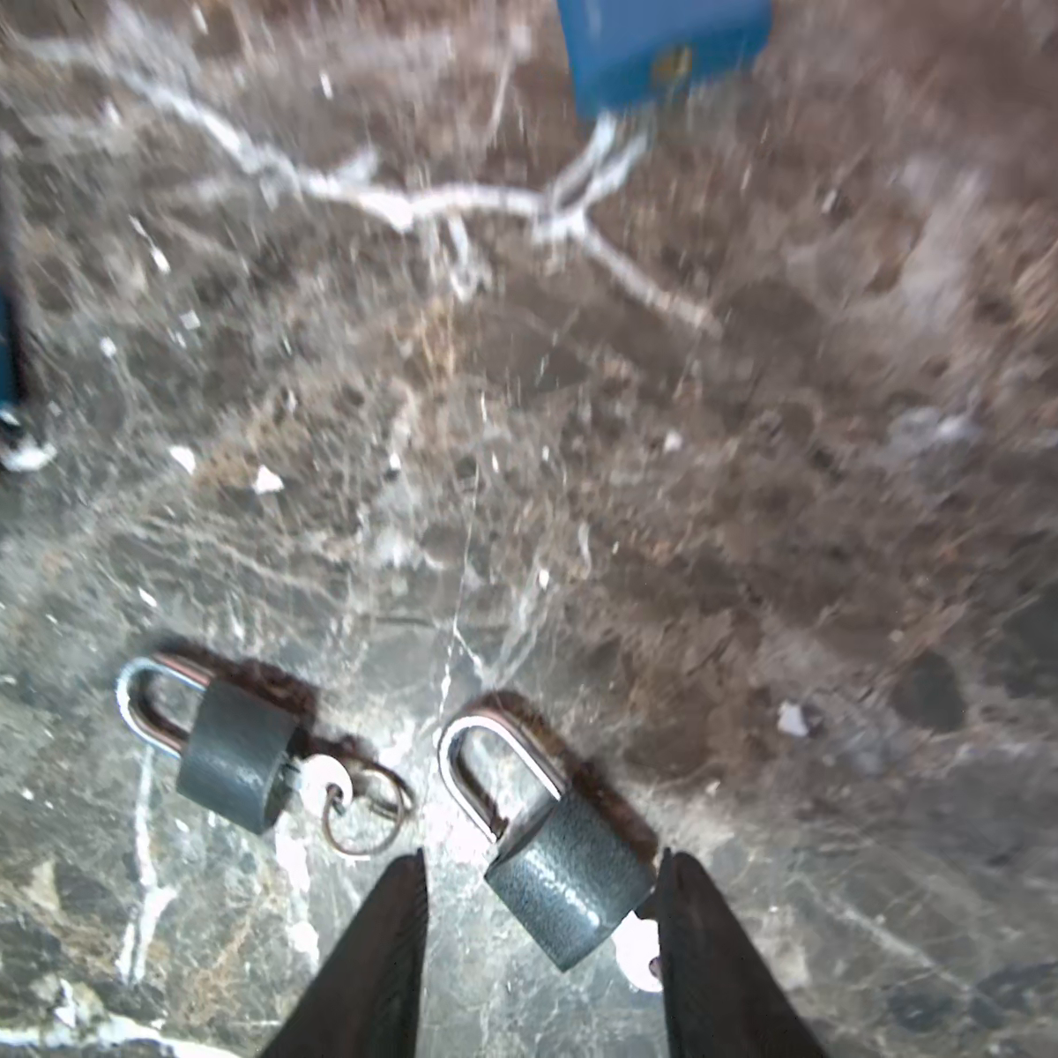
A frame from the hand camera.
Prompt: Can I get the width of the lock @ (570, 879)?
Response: 27 millimeters.

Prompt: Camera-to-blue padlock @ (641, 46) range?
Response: 130 millimeters.

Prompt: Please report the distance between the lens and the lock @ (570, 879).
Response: 138 millimeters.

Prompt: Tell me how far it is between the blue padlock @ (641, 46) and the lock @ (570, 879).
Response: 176 millimeters.

